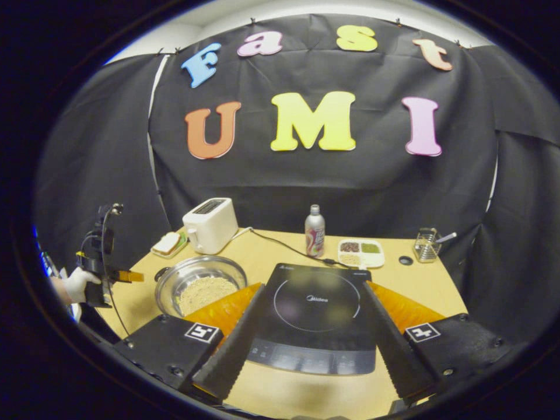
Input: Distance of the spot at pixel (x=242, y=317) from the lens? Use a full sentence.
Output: The spot at pixel (x=242, y=317) lies at roughly 9.5 cm from the camera.
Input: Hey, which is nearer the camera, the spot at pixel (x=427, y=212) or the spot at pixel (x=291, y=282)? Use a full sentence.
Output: In the depth comparison of the spot at pixel (x=427, y=212) and the spot at pixel (x=291, y=282), the closer one is the spot at pixel (x=291, y=282).
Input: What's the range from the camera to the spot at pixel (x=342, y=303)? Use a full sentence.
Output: The depth of the spot at pixel (x=342, y=303) is 36.3 cm.
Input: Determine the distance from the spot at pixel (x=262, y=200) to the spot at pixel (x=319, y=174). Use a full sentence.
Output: The estimated distance from the spot at pixel (x=319, y=174) to the spot at pixel (x=262, y=200) is 29.0 cm.
